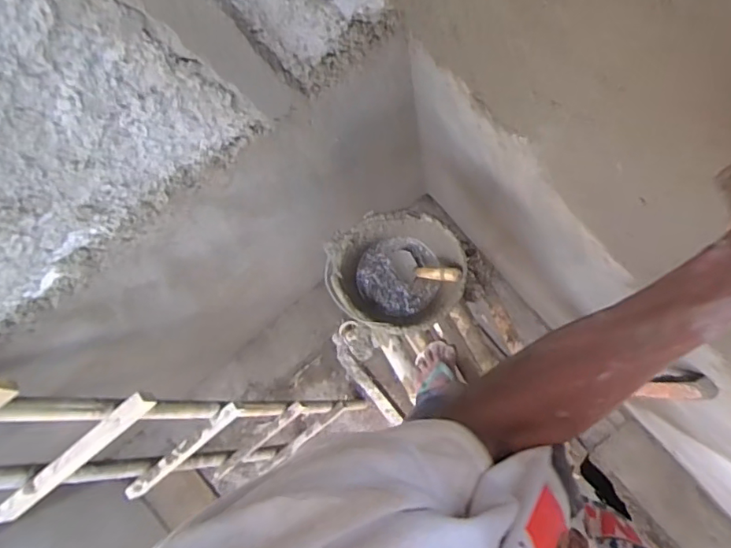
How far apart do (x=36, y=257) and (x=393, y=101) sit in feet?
3.017

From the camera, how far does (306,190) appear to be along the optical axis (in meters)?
1.618

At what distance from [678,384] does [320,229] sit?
49.02 inches

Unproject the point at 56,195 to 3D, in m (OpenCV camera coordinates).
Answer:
(-0.505, -0.129, 0.917)

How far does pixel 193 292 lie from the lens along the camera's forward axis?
1.755 metres

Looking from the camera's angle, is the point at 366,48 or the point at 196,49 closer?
the point at 196,49

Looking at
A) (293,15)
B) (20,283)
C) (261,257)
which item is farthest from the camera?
(261,257)

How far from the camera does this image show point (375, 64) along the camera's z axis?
4.052 ft

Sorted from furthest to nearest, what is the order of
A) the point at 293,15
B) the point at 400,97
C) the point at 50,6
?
the point at 400,97 > the point at 293,15 > the point at 50,6

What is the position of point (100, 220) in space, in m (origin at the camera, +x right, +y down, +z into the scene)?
(-0.506, -0.104, 1.068)

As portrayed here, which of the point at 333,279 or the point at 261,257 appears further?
the point at 261,257

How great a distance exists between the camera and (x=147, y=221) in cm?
117.8

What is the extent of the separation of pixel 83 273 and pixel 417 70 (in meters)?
0.960

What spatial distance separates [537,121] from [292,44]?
0.472 metres

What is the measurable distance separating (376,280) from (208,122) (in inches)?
23.59

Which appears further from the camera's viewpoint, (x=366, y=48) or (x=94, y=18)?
(x=366, y=48)

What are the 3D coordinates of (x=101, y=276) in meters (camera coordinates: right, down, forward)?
(-0.590, 0.006, 1.248)

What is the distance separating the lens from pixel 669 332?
0.371 meters

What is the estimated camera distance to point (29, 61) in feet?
2.172

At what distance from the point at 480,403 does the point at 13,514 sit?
1.648 metres

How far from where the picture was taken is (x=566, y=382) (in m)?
0.394

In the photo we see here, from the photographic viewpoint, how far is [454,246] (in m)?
1.312

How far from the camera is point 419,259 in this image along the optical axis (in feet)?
4.677
